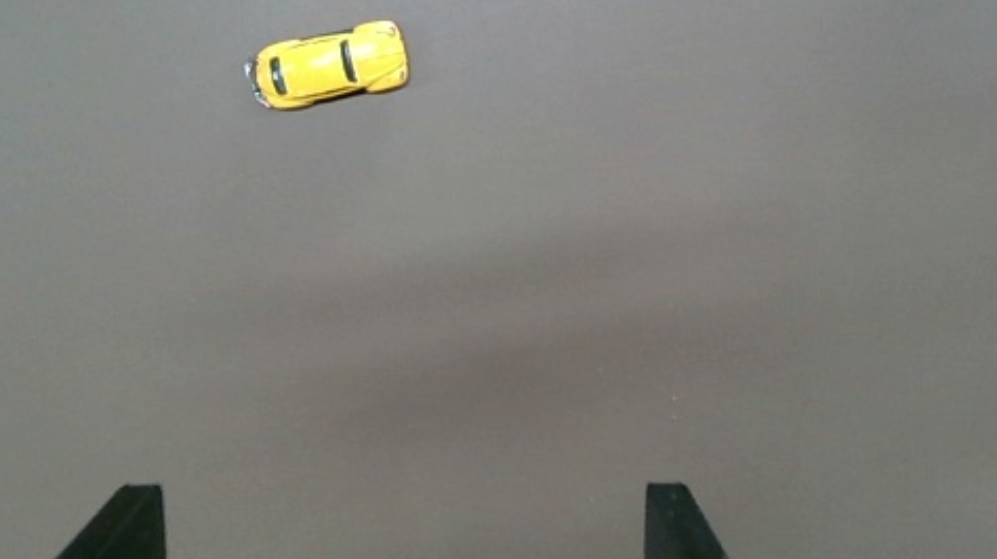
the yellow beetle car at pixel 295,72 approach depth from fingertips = 0.401 m
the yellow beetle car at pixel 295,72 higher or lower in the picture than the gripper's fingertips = higher
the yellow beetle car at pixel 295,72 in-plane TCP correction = 0.101 m to the left and 0.106 m up
